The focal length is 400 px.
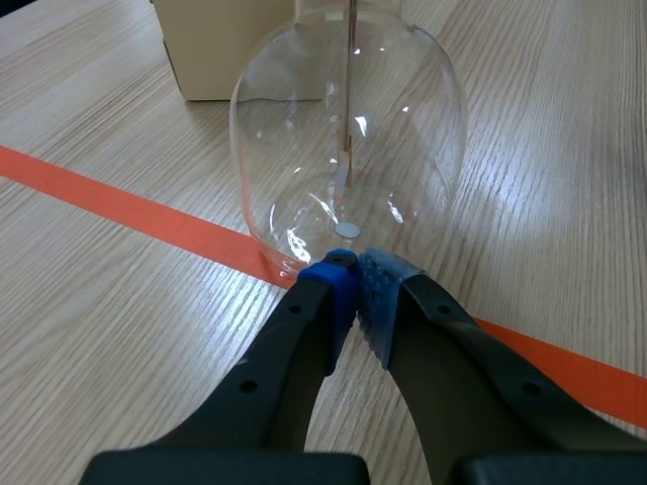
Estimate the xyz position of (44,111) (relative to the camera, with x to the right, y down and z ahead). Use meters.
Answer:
(-0.192, -0.095, 0.267)

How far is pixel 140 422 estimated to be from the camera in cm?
14.6

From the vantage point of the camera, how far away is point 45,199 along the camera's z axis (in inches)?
8.54

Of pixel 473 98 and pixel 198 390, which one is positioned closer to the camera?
pixel 198 390

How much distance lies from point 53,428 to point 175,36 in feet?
0.718

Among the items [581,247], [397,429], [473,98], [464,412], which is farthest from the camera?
[473,98]

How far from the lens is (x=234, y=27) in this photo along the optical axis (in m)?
0.238

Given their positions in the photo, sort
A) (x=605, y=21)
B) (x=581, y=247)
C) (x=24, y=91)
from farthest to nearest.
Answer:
(x=605, y=21) → (x=24, y=91) → (x=581, y=247)

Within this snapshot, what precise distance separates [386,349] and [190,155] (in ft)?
0.587

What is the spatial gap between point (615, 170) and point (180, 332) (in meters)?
0.237

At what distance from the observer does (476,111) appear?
249 mm

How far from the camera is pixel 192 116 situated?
0.841 feet

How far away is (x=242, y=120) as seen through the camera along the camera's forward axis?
152 mm

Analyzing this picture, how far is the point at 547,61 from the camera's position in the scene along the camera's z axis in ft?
0.923

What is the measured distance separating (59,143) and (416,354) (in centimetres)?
25.9

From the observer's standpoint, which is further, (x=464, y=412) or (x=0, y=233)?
(x=0, y=233)

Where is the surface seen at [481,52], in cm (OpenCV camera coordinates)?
(11.4, -14.7, 29.1)

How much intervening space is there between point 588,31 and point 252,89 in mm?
301

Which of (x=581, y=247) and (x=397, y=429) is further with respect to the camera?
(x=581, y=247)

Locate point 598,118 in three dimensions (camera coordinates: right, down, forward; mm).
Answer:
(167, -81, 241)

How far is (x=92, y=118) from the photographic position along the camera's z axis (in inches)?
10.22

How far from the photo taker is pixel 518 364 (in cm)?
7.1

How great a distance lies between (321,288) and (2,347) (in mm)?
154
